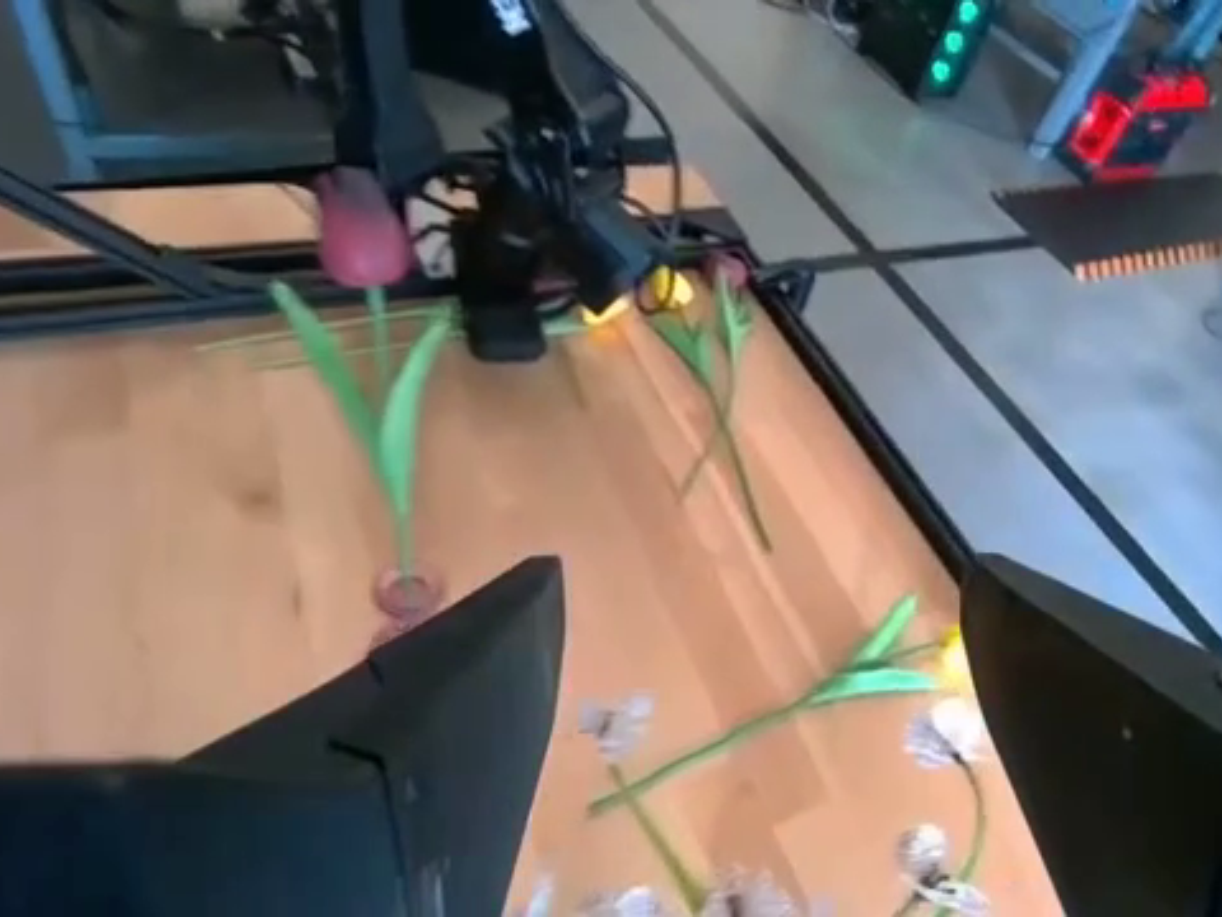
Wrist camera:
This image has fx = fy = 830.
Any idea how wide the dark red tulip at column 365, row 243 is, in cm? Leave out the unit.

6.8

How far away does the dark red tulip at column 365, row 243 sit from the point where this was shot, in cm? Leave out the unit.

67.8

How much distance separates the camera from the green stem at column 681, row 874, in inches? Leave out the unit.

19.5

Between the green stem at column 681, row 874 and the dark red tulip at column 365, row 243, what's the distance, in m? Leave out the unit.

0.533

